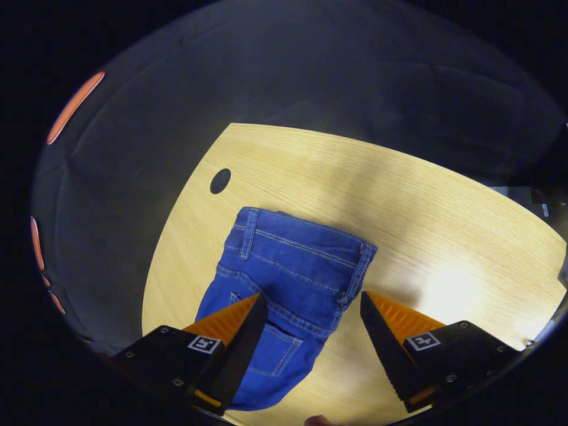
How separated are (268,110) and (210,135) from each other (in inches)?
7.29

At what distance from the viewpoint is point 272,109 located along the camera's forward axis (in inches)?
18.37

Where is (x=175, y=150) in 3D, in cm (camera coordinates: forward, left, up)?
(34.3, 23.9, 15.2)

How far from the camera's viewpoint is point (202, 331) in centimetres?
8.6

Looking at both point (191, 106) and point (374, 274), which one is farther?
point (191, 106)

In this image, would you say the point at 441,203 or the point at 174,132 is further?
the point at 174,132

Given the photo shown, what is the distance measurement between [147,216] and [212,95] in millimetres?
341

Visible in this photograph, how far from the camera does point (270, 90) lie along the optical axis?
1.366 ft

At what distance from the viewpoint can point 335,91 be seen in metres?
0.410

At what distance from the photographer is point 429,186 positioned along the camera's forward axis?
156 mm

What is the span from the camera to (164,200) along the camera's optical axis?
1.275 ft

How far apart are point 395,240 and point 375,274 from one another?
0.142 feet

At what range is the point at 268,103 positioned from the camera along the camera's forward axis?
17.49 inches

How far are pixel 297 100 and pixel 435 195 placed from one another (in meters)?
0.505

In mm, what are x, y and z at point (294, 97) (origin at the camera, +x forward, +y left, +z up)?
(470, -20, 393)

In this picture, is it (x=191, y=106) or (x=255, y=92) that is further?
(x=255, y=92)

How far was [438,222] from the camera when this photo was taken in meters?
0.141
